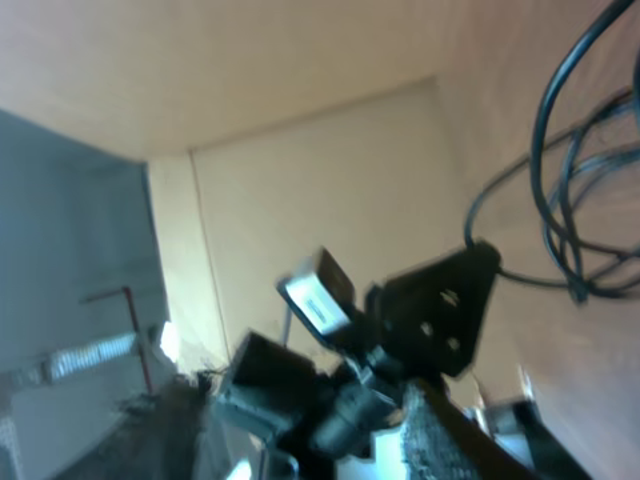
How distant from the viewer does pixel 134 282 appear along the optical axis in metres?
3.440

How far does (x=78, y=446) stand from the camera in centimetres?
237.7

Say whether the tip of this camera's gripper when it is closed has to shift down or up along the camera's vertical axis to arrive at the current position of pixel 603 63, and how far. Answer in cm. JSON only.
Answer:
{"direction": "up", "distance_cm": 17.9}

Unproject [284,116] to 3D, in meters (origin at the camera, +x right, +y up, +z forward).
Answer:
(-0.086, 0.300, 1.051)

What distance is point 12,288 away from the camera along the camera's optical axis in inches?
98.96

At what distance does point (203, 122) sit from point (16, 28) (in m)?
0.454

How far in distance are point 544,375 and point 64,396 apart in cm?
252.3

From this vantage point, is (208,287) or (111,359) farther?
(111,359)

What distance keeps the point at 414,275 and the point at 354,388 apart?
3.55 inches

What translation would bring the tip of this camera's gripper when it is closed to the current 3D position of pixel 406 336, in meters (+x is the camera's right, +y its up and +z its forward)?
(0.057, -0.027, 0.182)

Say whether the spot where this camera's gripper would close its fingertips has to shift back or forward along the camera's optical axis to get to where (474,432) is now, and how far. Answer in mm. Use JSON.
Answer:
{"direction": "back", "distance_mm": 28}

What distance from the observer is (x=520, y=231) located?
2.266 ft

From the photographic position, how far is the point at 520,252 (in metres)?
0.723

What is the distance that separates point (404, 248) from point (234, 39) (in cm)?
60.4

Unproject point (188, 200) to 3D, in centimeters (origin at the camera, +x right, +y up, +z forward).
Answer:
(-35.6, 10.7, 116.3)

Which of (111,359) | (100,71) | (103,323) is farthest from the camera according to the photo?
(103,323)

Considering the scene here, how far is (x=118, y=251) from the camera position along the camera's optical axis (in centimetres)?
348.2

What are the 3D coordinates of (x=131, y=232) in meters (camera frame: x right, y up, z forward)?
(-1.540, 0.060, 3.486)

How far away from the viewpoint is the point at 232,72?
2.587ft

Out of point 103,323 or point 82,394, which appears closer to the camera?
point 82,394

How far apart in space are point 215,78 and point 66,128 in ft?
1.085

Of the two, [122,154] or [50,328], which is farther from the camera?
[50,328]

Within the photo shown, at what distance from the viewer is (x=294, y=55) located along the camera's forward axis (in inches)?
30.54

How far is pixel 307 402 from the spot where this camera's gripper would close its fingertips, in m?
0.240

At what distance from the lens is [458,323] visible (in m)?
0.281

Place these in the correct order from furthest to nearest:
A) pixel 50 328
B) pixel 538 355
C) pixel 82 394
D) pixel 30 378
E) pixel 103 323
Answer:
pixel 103 323 → pixel 50 328 → pixel 82 394 → pixel 30 378 → pixel 538 355

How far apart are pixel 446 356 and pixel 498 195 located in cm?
55.4
